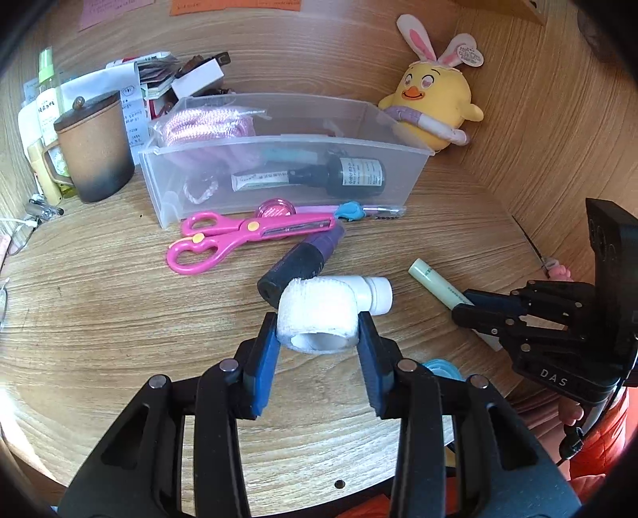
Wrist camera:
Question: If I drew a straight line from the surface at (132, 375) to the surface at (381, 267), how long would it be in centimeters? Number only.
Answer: 20.1

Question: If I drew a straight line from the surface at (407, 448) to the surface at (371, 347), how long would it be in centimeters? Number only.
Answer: 4.5

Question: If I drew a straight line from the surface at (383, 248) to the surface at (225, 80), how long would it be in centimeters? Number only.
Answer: 36.5

